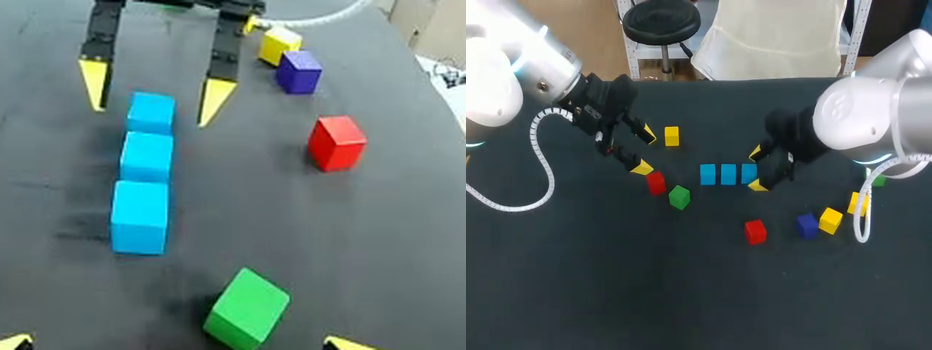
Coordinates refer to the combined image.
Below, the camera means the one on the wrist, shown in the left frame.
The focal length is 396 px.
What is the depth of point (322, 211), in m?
0.265
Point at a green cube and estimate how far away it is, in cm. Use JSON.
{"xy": [247, 309], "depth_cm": 18.4}
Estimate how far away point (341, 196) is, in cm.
27.6
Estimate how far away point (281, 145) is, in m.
0.303
